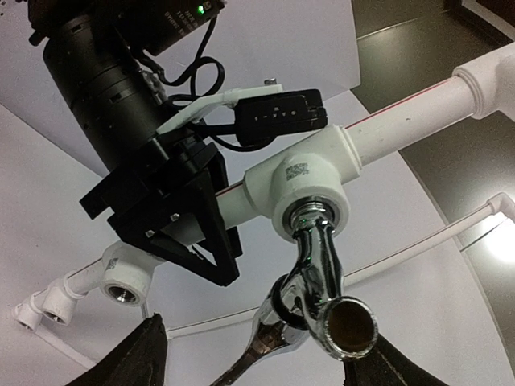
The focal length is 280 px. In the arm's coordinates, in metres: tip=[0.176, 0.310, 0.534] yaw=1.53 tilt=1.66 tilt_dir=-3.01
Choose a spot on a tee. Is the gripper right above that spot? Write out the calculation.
Tee: pixel (310, 181)
Spot straight below the gripper: (257, 331)
Error right in the picture ≈ -0.031 m (measured in the arm's xy plane; from this camera angle, the point appears right of the landing spot)
Error up in the picture ≈ 0.043 m
Picture right, in the arm's axes = (cos(yaw), sin(yaw)) = (cos(1.53), sin(1.53)) = (0.041, 0.999)
Picture up, in the arm's axes = (-sin(yaw), cos(yaw)) = (-0.999, 0.041)
Move = error right × picture right + error up × picture up = -0.031 × (0.041, 0.999) + 0.043 × (-0.999, 0.041) = (-0.044, -0.029) m
Goal = tip + move = (0.176, 0.310) + (-0.044, -0.029) = (0.132, 0.281) m
Distance to move = √((-0.044)² + (-0.029)²) = 0.053 m
Lined up (within 0.02 m)? 0.053 ≥ 0.02, so no
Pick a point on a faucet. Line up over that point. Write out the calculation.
Faucet: pixel (321, 270)
Spot straight below the gripper: (257, 331)
Error right in the picture ≈ -0.008 m (measured in the arm's xy plane; from this camera angle, the point appears right of the landing spot)
Error up in the picture ≈ 0.008 m
Picture right, in the arm's axes = (cos(yaw), sin(yaw)) = (cos(1.53), sin(1.53)) = (0.041, 0.999)
Picture up, in the arm's axes = (-sin(yaw), cos(yaw)) = (-0.999, 0.041)
Move = error right × picture right + error up × picture up = -0.008 × (0.041, 0.999) + 0.008 × (-0.999, 0.041) = (-0.008, -0.008) m
Goal = tip + move = (0.176, 0.310) + (-0.008, -0.008) = (0.168, 0.302) m
Distance to move = √((-0.008)² + (-0.008)²) = 0.011 m
Already lined up (within 0.02 m)? 0.011 < 0.02, so yes
